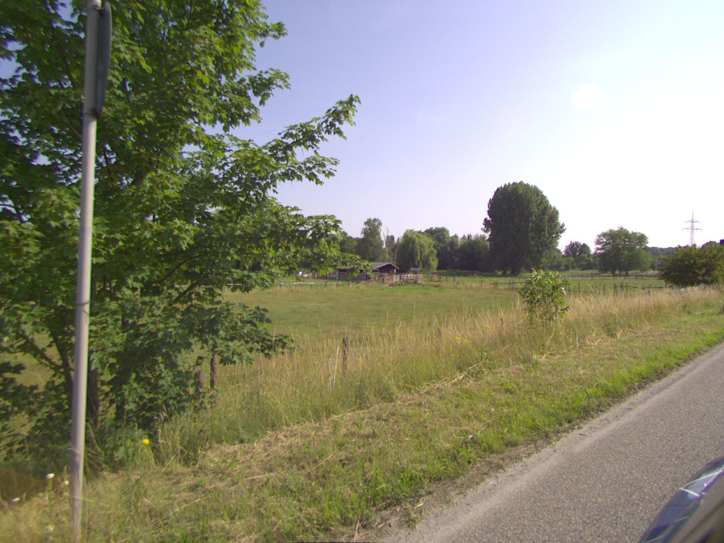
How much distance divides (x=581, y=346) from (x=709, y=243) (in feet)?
94.6

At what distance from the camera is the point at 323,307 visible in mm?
35494

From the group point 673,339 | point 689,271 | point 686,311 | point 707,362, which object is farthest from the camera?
point 689,271

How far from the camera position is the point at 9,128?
4.90 meters

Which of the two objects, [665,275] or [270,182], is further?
[665,275]

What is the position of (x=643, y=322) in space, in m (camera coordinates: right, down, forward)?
(8.09, 1.42, 13.55)

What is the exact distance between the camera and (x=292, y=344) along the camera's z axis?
61.3ft

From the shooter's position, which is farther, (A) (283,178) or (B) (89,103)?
(A) (283,178)

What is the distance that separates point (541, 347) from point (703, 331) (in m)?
5.00

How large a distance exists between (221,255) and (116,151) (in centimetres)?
178

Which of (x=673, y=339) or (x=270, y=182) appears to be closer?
(x=270, y=182)

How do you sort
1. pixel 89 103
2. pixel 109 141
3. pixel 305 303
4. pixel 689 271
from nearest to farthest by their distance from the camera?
pixel 89 103, pixel 109 141, pixel 689 271, pixel 305 303

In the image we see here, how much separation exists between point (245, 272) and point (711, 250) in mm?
35785

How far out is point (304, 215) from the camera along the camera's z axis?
424 cm

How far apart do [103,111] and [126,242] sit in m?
1.80

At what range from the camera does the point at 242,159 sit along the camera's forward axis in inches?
179

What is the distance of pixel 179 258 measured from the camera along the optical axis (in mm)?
5703

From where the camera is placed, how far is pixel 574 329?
10.4 m

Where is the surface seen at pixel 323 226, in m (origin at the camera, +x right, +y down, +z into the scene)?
(-0.32, -0.36, 3.72)

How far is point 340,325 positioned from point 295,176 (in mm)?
20336

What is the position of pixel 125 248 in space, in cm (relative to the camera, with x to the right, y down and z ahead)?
(-211, -19, 388)

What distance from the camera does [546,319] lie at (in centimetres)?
899

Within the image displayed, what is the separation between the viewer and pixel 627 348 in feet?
28.2
